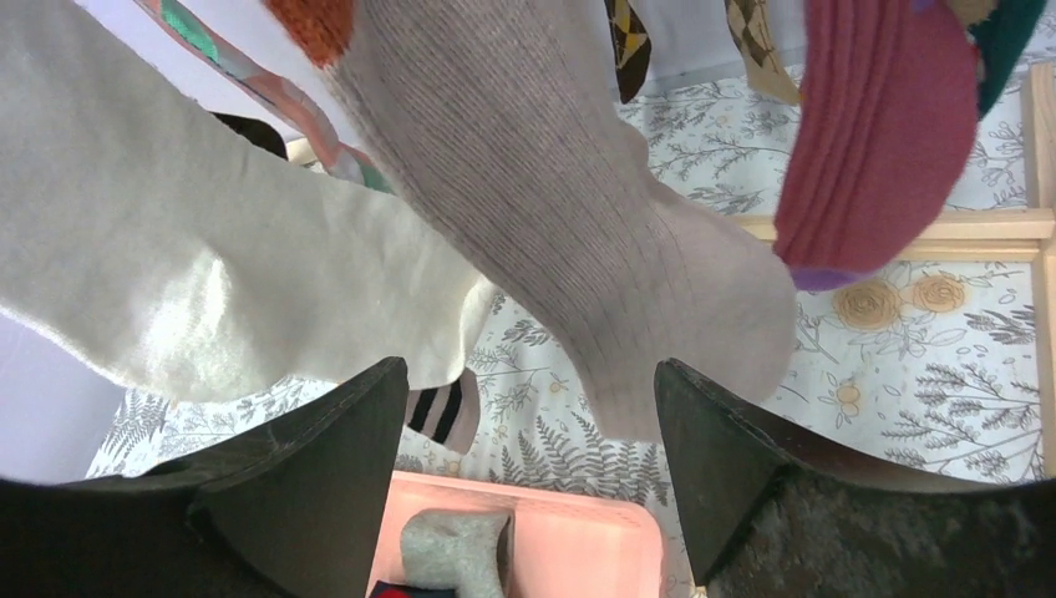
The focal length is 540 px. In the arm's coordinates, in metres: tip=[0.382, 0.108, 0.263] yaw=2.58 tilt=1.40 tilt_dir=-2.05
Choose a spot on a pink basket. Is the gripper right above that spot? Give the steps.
Pink basket: pixel (588, 541)
Spot straight below the gripper: (706, 505)
Error right in the image ≈ -0.082 m
Error up in the image ≈ -0.018 m
Image right, in the arm's axes = (cos(yaw), sin(yaw)) = (cos(2.58), sin(2.58)) = (-0.846, 0.533)
Image up, in the arm's axes = (-sin(yaw), cos(yaw)) = (-0.533, -0.846)
Move = error right × image right + error up × image up = -0.082 × (-0.846, 0.533) + (-0.018) × (-0.533, -0.846) = (0.079, -0.028) m
Goal = tip + move = (0.382, 0.108) + (0.079, -0.028) = (0.461, 0.080) m
Distance to move = √(0.079² + (-0.028)²) = 0.084 m
Lined up (within 0.02 m)? 0.084 ≥ 0.02, so no
